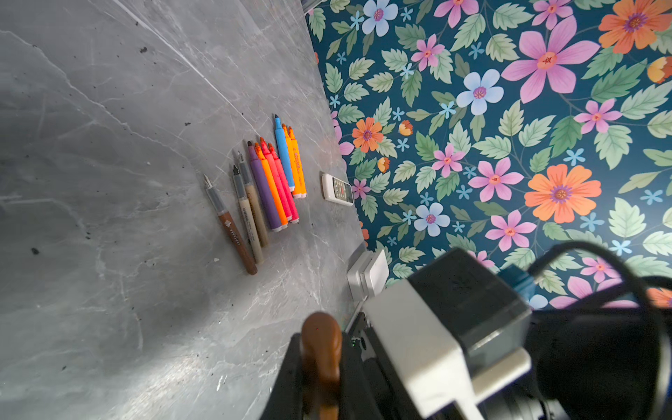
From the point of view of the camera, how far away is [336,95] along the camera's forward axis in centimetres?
67.3

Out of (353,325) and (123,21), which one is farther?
(353,325)

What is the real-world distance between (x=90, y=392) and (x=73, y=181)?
5.41 inches

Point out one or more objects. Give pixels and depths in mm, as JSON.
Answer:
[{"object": "loose brown pen", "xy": [233, 233], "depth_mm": 273}]

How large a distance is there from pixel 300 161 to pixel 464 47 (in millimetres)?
460

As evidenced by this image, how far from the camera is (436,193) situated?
0.622m

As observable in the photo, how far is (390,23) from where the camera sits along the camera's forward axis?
0.578 meters

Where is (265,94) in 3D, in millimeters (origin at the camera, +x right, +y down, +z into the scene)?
(-95, -185, 392)

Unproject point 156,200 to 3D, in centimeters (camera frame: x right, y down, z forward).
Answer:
(-15.2, -1.1, 21.6)

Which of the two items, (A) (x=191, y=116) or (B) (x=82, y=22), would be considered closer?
(B) (x=82, y=22)

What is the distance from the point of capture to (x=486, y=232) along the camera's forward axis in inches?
23.17

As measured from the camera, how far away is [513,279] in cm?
8.9

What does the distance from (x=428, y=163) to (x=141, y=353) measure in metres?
0.642

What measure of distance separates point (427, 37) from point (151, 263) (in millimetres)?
680

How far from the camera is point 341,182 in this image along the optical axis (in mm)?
554

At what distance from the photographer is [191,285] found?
229 millimetres

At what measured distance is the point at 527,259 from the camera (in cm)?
56.1

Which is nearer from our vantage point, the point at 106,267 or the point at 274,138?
the point at 106,267
